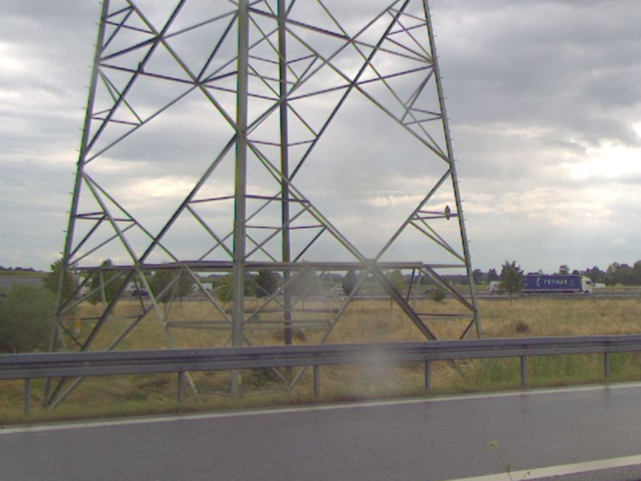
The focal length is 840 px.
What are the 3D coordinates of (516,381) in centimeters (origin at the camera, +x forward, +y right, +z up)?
(1378, 333, -229)

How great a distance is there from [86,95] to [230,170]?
8.91 meters

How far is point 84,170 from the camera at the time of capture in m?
28.2

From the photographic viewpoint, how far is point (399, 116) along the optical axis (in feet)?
94.8

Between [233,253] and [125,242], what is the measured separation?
5.21 m

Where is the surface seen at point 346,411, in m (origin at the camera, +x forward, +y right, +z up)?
(12.32, 0.41, -2.44)

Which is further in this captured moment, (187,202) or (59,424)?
(187,202)

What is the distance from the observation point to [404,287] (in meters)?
29.4

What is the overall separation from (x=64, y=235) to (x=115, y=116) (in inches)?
166

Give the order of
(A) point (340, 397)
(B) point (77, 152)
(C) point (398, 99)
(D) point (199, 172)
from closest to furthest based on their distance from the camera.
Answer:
1. (A) point (340, 397)
2. (D) point (199, 172)
3. (C) point (398, 99)
4. (B) point (77, 152)

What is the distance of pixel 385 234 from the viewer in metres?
29.7

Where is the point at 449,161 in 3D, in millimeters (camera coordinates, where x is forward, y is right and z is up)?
(27293, 4300, 2514)

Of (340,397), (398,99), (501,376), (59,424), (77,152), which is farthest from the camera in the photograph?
(77,152)

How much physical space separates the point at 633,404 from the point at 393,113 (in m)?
19.8

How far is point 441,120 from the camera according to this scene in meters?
27.4

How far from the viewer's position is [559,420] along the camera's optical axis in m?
9.27

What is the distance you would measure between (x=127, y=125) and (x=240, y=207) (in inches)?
375

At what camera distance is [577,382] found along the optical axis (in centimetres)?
1321

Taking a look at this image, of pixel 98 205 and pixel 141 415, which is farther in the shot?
pixel 98 205

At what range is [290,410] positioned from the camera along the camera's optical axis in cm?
1214

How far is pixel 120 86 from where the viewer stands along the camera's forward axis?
26272 mm

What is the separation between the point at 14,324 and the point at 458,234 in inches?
959

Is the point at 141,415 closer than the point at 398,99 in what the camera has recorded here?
Yes
